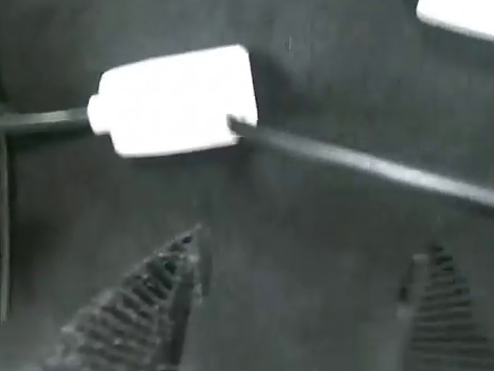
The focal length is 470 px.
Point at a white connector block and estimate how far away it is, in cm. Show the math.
Position in the image: (163, 106)
Edge pixels: (88, 118), (253, 92)
Apparent span = sqrt((253 - 88)**2 + (118 - 92)**2) = 167 px
True span ~ 5.5 cm
Depth = focal length * true span / apparent span = 470 * 5.5 / 167 = 15.5 cm
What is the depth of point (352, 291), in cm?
19.8
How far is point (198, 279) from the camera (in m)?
0.12
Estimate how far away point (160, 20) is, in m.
0.16
